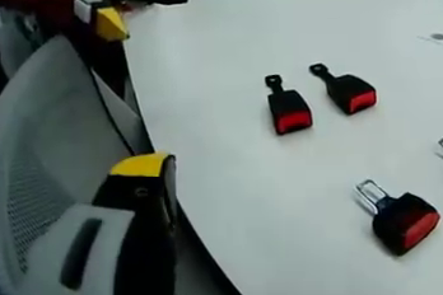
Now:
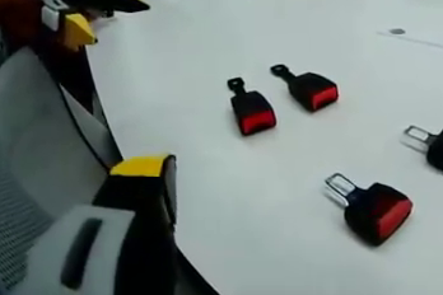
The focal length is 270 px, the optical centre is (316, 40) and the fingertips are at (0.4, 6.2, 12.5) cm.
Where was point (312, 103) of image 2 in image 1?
[349, 106]
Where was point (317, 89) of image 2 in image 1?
[355, 92]
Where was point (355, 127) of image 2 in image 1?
[391, 133]
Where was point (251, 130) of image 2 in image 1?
[286, 129]
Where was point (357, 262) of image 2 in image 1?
[378, 270]
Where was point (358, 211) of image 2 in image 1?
[386, 220]
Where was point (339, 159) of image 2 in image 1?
[371, 165]
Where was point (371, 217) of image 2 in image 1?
[398, 227]
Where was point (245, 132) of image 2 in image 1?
[280, 131]
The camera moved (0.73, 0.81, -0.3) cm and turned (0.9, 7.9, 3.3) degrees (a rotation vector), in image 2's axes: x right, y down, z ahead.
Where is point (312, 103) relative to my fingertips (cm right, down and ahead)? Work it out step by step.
In image 1: (349, 106)
Lens distortion: small
With the camera's turn undone = (349, 106) rotated by (-0.9, -7.9, -3.3) degrees = (316, 109)
Disparity in y = 109 - 103 = 6 px, too small to triangulate
Estimated depth: about 36.8 cm
Right of the camera: about -0.5 cm
Down from the camera: about 8.8 cm
Offset = (right, down, depth) - fingertips = (-0.5, 8.8, 36.8) - (0.4, 6.2, 12.5) = (-0.9, 2.6, 24.3) cm
Would closing now pinch that exact spot? no
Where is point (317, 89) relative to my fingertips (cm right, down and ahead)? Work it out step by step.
In image 1: (355, 92)
Lens distortion: small
With the camera's turn undone = (355, 92) rotated by (-0.9, -7.9, -3.3) degrees = (321, 95)
Disparity in y = 95 - 89 = 6 px, too small to triangulate
Estimated depth: about 37.6 cm
Right of the camera: about 0.2 cm
Down from the camera: about 7.0 cm
Offset = (right, down, depth) - fingertips = (0.2, 7.0, 37.6) - (0.4, 6.2, 12.5) = (-0.2, 0.8, 25.1) cm
Would closing now pinch that exact spot? no
